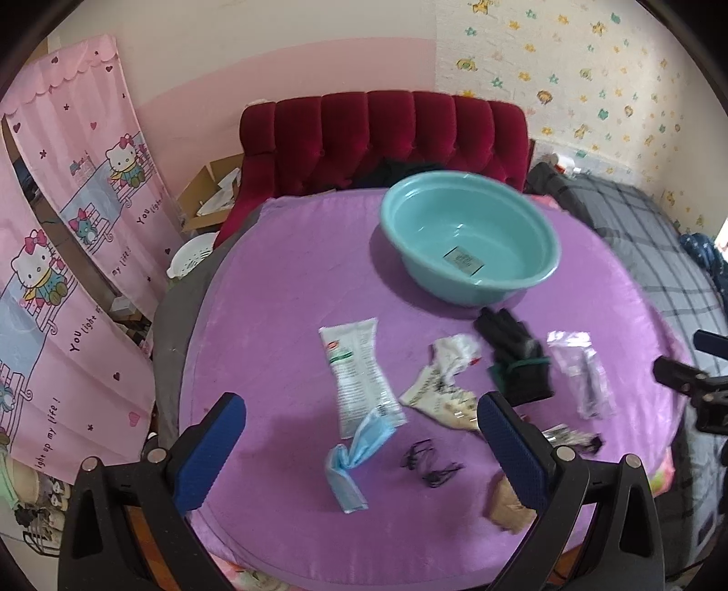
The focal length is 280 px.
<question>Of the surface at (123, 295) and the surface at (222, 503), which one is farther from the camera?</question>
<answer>Looks like the surface at (123, 295).</answer>
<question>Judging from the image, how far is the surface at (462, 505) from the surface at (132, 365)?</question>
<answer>Somewhere around 124.8 cm.</answer>
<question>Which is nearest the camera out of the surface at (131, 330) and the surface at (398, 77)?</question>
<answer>It looks like the surface at (398, 77) is nearer.</answer>
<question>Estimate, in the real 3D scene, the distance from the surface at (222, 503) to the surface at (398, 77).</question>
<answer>Close to 139.5 cm.</answer>
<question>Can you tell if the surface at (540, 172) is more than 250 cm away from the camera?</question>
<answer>no</answer>
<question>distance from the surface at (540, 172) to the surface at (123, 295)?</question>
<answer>Around 205.5 cm.</answer>
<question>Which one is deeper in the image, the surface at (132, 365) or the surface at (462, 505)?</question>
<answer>The surface at (132, 365) is more distant.</answer>
